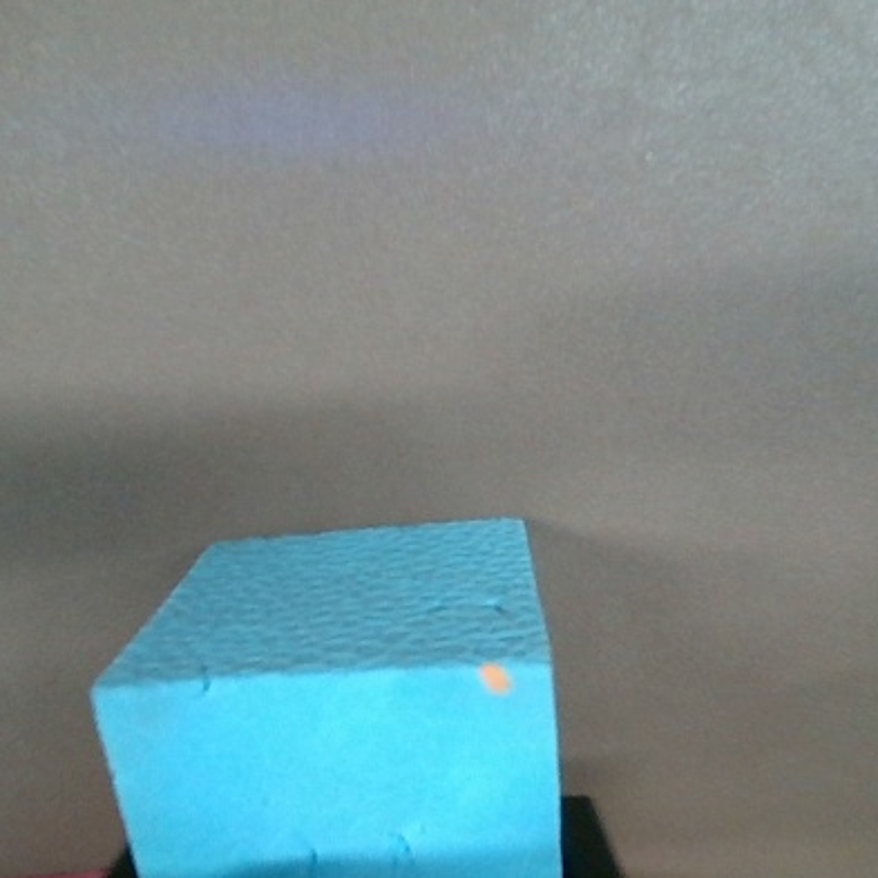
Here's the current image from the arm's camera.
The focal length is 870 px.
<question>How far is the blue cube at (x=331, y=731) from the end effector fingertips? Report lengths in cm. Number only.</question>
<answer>6.4</answer>
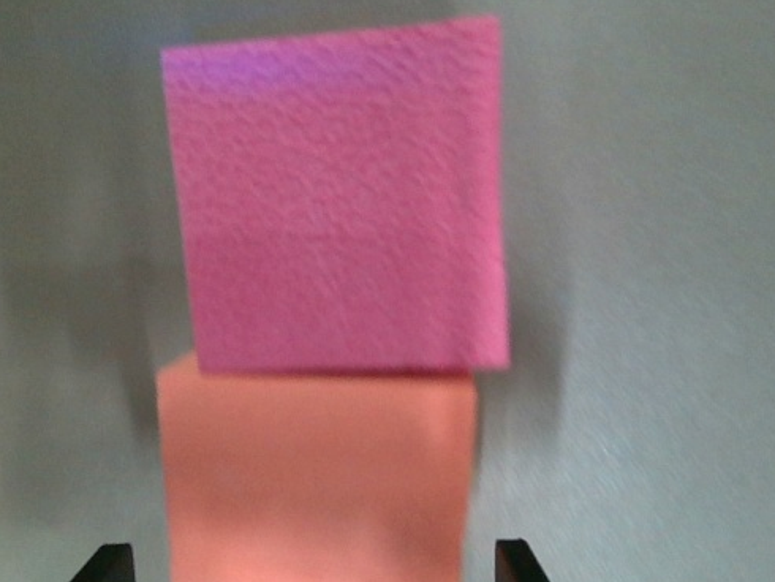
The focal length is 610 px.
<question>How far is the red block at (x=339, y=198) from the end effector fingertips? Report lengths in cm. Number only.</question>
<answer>9.8</answer>
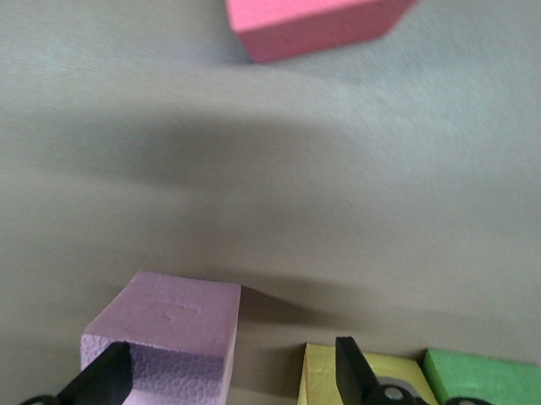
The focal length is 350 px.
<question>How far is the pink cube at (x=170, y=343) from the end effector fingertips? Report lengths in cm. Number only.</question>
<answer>3.5</answer>
